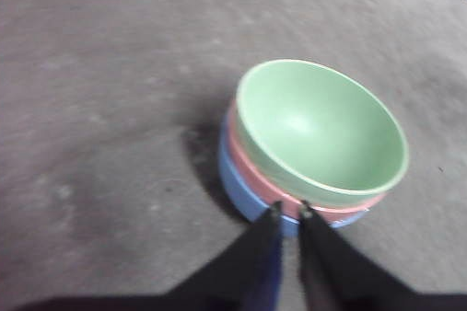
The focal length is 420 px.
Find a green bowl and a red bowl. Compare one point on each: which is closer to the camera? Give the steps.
Green bowl: at (318, 125), depth: about 42.6 cm
Red bowl: at (257, 179), depth: about 30.6 cm
Compare the depths: 30.6 < 42.6
Closer to the camera: red bowl
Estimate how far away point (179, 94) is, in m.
0.453
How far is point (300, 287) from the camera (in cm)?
36.6
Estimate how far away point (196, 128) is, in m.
0.434
